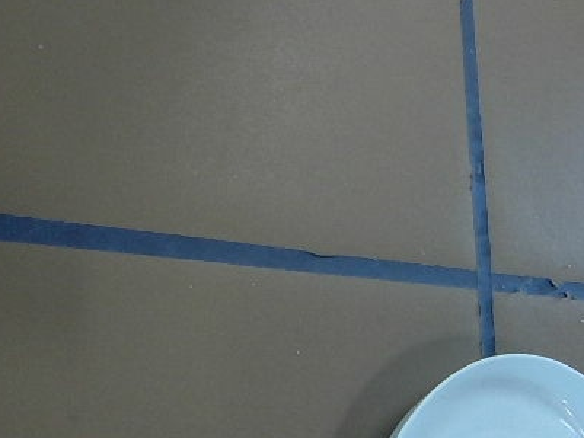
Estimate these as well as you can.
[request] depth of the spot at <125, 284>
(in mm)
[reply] Approx. 266 millimetres.
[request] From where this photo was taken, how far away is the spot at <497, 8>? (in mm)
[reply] Approx. 397 millimetres.
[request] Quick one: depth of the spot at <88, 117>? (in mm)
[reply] Approx. 273 millimetres.
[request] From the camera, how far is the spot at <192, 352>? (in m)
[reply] Approx. 0.27 metres.
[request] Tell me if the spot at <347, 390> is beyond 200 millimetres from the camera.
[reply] Yes.
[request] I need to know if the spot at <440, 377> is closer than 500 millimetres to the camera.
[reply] Yes.
